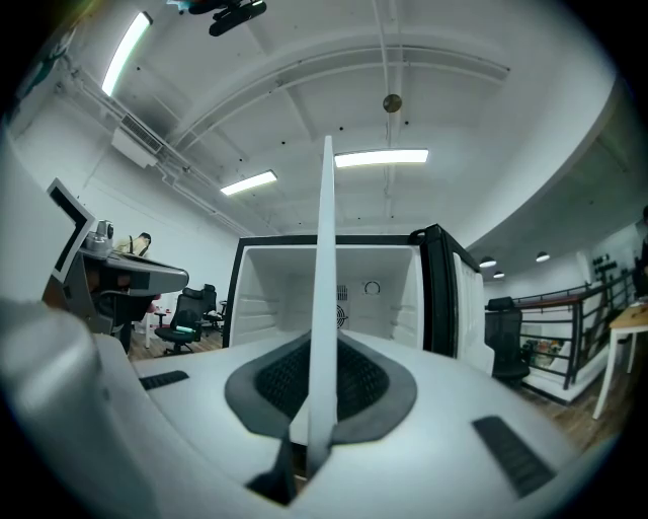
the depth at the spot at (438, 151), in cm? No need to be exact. ~195 cm
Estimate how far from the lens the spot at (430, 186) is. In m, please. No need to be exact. ~2.74 m
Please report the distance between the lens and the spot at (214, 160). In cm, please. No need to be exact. ~241 cm
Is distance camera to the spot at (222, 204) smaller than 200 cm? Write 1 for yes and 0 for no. 0
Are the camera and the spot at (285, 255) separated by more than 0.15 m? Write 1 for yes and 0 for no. 1
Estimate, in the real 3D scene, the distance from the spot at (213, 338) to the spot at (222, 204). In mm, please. ~2879 mm
